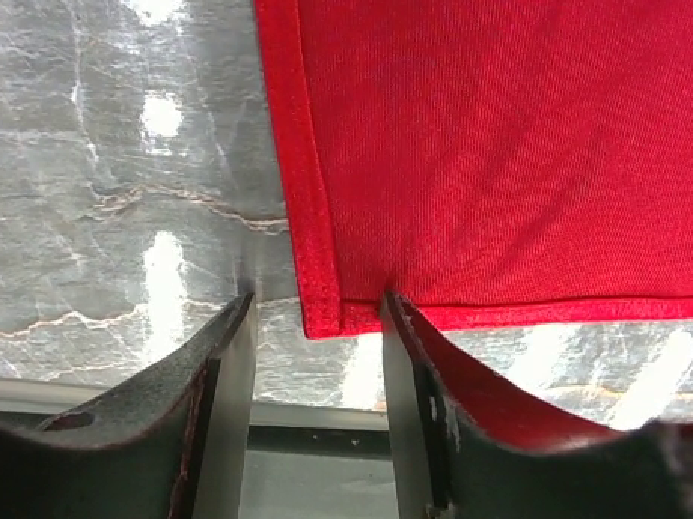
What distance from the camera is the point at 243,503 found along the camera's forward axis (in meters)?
0.21

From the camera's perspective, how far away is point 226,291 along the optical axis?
14.8 centimetres

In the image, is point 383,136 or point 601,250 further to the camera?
point 601,250

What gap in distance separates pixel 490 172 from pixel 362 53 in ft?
0.13

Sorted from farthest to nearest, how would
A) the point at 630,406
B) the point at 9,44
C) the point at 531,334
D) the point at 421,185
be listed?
the point at 630,406
the point at 531,334
the point at 421,185
the point at 9,44

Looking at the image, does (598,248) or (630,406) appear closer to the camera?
(598,248)

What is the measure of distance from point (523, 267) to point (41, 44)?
117mm

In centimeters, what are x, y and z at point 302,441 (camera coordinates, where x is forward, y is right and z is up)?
(19.0, -1.4, -5.8)

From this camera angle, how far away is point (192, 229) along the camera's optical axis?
0.445 ft

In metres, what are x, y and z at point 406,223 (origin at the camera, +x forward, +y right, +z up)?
(0.138, 0.014, 0.008)

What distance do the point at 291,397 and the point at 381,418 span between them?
0.099 ft

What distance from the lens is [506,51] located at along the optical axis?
4.47 inches

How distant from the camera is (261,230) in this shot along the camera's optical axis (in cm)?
13.7

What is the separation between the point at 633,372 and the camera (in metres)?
0.17

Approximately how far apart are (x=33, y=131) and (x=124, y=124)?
0.02 m

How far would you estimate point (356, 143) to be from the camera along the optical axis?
0.12m

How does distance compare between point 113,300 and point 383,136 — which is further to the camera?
point 113,300

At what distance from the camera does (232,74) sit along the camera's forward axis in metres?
0.11

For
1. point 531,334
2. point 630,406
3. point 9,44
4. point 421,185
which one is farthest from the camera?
point 630,406

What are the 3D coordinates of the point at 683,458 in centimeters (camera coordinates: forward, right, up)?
(3.4, 1.9, -1.1)

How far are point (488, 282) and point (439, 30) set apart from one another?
0.07 metres

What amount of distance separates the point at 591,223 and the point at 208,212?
8.9cm

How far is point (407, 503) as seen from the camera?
0.357 ft
